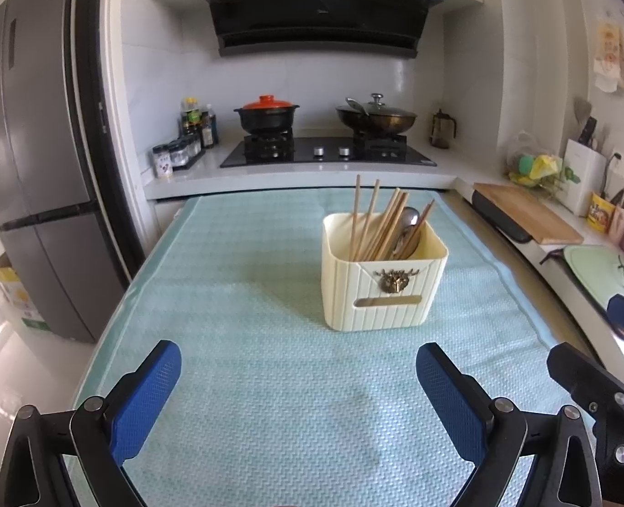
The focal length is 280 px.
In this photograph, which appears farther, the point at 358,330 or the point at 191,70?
the point at 191,70

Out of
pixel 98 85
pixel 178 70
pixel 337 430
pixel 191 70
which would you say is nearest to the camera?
pixel 337 430

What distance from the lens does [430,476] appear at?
212mm

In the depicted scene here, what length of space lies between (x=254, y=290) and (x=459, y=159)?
1.021 meters

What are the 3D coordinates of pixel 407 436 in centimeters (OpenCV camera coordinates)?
(11.1, 20.5, 25.7)

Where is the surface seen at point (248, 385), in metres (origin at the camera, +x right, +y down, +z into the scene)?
(-0.078, 0.164, 0.319)

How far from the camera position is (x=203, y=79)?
107.2 cm

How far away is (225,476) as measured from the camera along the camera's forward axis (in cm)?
21.7

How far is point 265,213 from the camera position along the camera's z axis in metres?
0.707

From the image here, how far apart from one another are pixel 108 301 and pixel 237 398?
1008 mm

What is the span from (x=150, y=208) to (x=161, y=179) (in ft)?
0.342

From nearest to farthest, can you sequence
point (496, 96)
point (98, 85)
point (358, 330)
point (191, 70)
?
point (358, 330) < point (98, 85) < point (496, 96) < point (191, 70)

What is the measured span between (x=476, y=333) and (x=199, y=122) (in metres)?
1.244

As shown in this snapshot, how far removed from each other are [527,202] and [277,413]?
2.681ft

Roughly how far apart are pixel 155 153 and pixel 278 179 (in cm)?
42.5

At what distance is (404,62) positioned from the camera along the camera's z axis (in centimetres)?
108.4

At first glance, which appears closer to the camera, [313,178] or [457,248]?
[457,248]

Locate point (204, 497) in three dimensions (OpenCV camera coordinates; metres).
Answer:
(-0.106, 0.249, 0.191)

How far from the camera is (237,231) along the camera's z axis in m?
0.634

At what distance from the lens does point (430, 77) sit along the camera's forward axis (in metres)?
1.120

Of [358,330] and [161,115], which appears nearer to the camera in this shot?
[358,330]

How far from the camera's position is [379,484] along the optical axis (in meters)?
0.210

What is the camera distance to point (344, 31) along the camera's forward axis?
0.908 m
